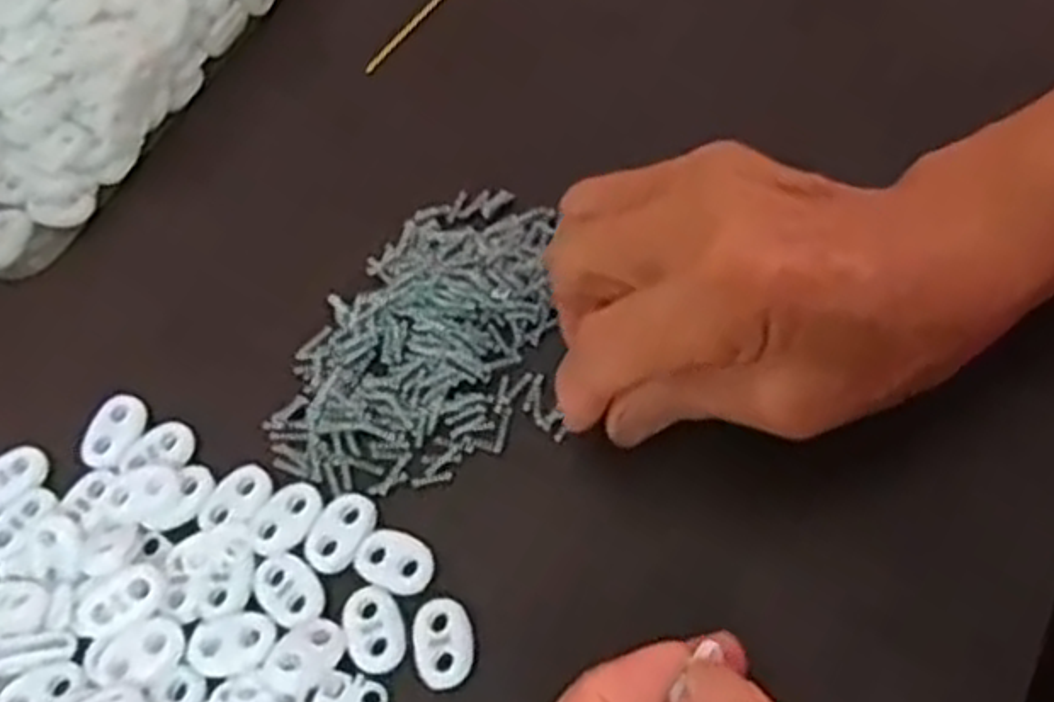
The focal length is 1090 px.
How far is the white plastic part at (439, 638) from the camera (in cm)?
29.2
